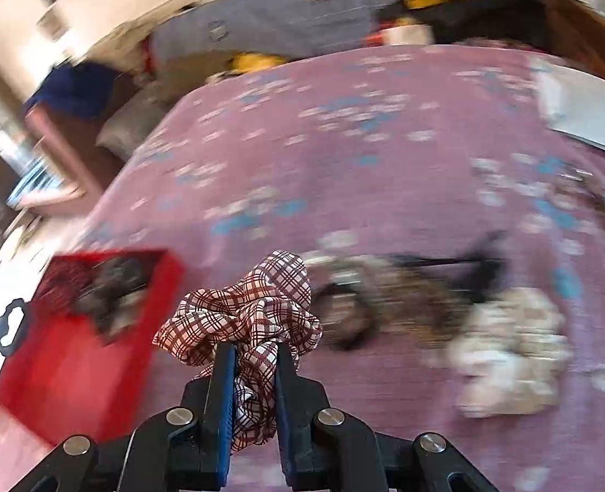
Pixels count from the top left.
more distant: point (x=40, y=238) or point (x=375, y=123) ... Point (x=40, y=238)
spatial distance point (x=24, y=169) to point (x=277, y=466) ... 397.8 centimetres
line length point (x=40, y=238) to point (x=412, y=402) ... 313.2 centimetres
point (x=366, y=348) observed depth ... 24.0 centimetres
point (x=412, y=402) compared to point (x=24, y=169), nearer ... Point (x=412, y=402)
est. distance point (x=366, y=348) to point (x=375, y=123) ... 29.4 centimetres
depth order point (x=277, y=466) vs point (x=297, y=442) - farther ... Point (x=277, y=466)
